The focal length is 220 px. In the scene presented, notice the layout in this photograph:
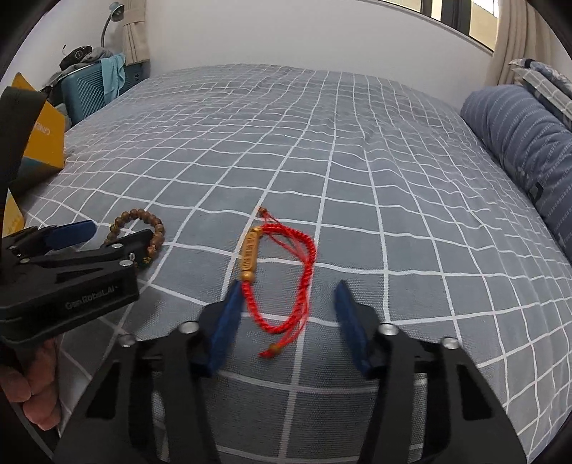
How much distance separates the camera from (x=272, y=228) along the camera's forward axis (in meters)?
0.149

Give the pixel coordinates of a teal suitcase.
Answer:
(89,89)

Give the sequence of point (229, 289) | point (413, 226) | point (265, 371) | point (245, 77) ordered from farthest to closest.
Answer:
1. point (245, 77)
2. point (413, 226)
3. point (229, 289)
4. point (265, 371)

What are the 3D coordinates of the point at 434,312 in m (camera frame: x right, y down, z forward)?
(0.089, 0.050, 0.111)

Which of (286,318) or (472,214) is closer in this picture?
(286,318)

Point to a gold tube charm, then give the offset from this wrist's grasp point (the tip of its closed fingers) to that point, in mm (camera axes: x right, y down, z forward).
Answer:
(250, 253), offset (-27, -24, 3)

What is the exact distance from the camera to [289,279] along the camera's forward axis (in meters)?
0.125

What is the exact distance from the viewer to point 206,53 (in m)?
0.701

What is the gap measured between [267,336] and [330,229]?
90 mm

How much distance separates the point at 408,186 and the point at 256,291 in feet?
0.686

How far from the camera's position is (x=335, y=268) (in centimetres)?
13.3

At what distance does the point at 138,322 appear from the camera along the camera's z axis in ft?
0.301

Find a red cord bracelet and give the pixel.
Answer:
(307, 257)

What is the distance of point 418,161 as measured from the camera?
0.302 meters

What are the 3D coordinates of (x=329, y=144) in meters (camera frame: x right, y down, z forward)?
(0.053, -0.126, 0.292)

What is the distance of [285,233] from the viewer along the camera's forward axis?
0.489 feet

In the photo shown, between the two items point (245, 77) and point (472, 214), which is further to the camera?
point (245, 77)

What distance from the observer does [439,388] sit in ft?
0.151

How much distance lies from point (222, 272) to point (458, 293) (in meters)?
0.161

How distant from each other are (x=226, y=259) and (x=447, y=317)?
5.74 inches
